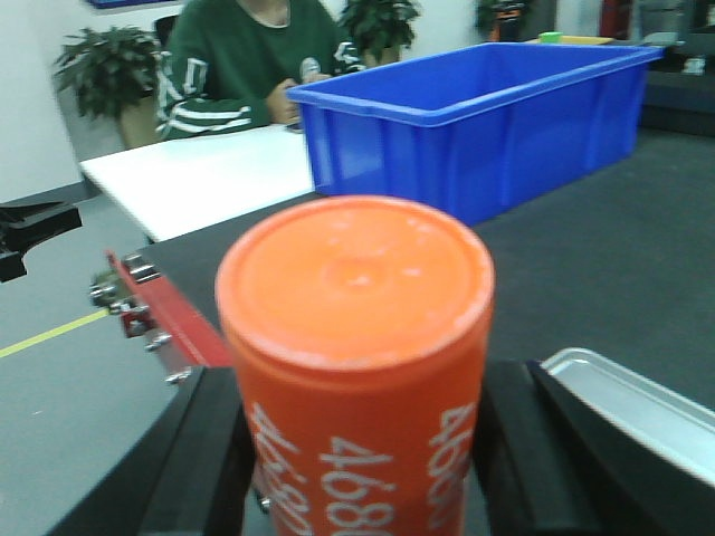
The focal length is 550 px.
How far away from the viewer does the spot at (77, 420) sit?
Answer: 63.3 inches
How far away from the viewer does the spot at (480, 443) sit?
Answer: 4.0 inches
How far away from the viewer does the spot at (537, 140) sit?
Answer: 31.3 inches
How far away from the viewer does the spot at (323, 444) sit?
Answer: 3.2 inches
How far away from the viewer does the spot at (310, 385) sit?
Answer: 3.0 inches
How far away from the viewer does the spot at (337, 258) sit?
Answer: 3.5 inches
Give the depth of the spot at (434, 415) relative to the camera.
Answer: 3.2 inches
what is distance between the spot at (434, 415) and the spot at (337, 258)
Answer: 1.1 inches
